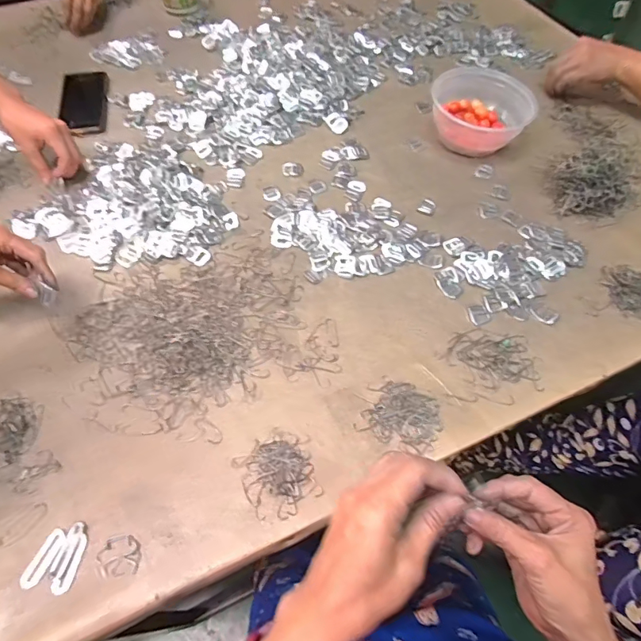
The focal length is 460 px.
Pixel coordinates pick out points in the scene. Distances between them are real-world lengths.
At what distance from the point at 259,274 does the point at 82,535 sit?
0.371 meters

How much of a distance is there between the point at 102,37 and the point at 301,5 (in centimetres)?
43.1

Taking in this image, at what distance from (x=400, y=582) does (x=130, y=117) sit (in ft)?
2.769

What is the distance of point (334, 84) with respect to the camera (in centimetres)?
86.3

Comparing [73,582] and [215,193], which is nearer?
[73,582]

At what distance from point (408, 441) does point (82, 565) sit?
1.177 feet

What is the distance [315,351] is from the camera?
0.578 metres

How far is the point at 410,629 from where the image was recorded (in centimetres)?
53.9

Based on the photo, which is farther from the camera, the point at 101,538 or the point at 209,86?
the point at 209,86

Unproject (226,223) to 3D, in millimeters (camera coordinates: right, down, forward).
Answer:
(-140, -144, 687)

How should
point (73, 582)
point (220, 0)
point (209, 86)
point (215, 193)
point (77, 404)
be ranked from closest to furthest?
point (73, 582), point (77, 404), point (215, 193), point (209, 86), point (220, 0)

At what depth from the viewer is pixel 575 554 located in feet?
1.034

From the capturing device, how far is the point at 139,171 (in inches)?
28.46

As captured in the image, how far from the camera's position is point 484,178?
2.465 ft

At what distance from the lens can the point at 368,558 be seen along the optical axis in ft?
0.853

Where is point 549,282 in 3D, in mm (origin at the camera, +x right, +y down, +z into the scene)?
(314, -51, 640)

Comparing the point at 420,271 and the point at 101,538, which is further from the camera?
the point at 420,271

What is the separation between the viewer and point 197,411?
1.747 feet

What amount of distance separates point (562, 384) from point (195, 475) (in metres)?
0.446

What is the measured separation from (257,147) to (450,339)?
46.0cm

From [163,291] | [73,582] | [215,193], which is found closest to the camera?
[73,582]

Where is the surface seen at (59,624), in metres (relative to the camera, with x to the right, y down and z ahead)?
(-0.244, 0.284, 0.417)

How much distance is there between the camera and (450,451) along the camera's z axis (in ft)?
1.694
